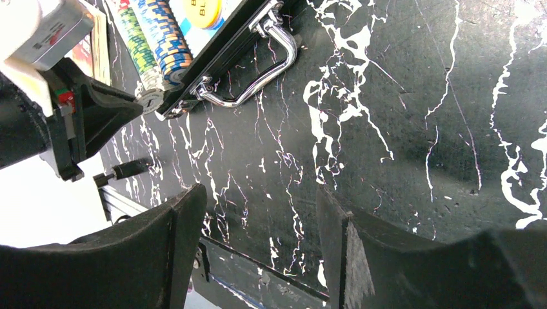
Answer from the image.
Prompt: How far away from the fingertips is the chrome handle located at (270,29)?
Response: It's 0.127 m.

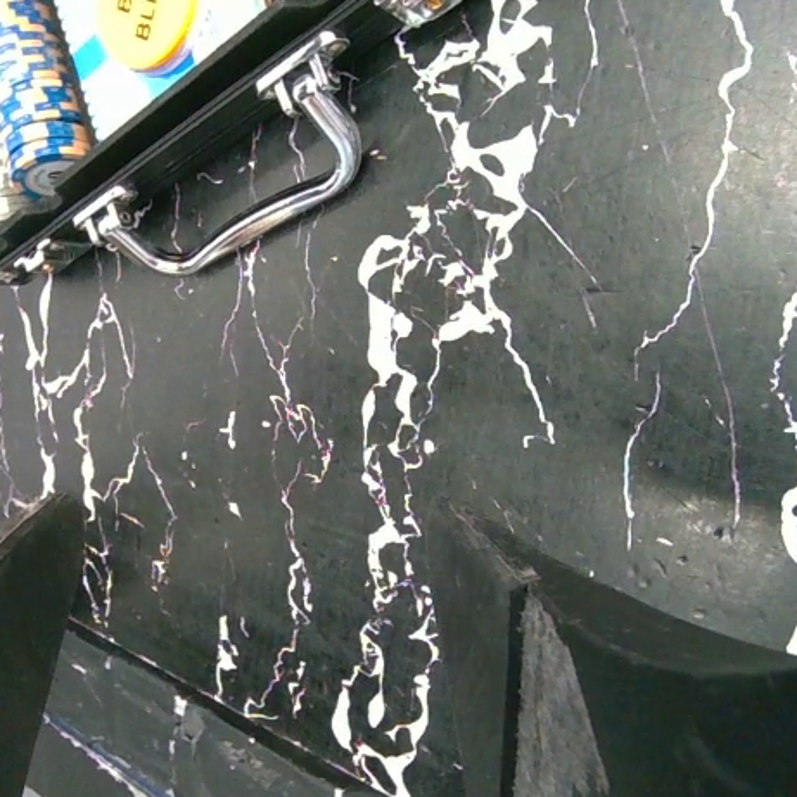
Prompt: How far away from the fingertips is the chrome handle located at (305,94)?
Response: It's 0.147 m.

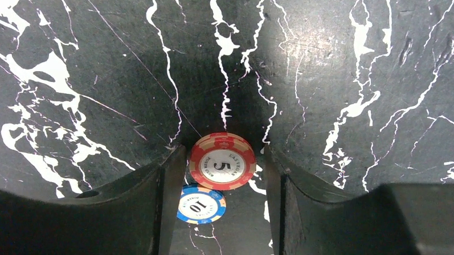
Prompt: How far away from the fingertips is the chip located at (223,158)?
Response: It's 0.008 m.

